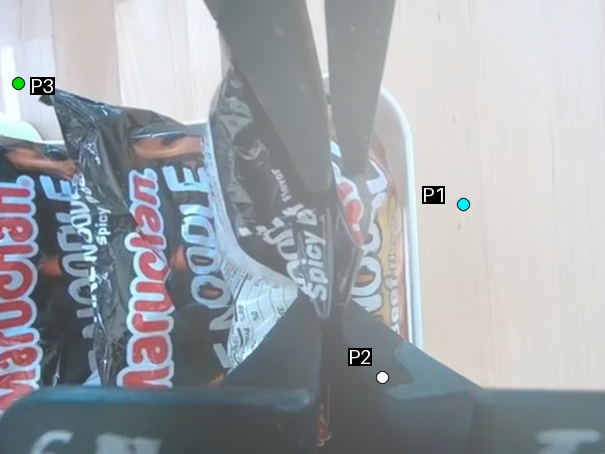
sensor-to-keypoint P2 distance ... 6 cm
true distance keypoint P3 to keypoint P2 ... 30 cm
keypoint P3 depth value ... 26 cm
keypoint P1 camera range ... 19 cm
